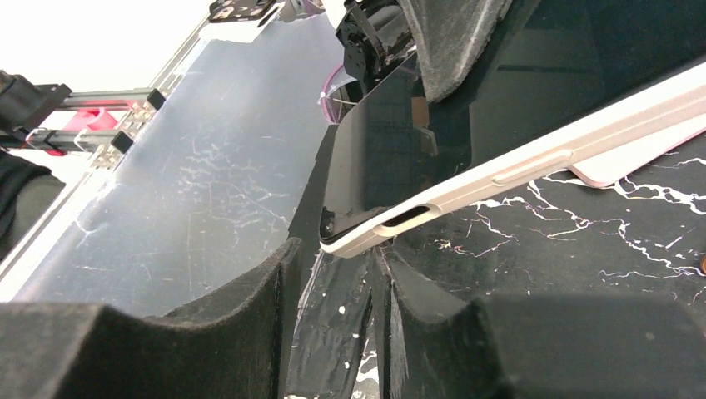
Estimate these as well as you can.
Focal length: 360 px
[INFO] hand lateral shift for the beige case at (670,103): right: 2.4 in
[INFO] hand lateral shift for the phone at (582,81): right: 2.1 in
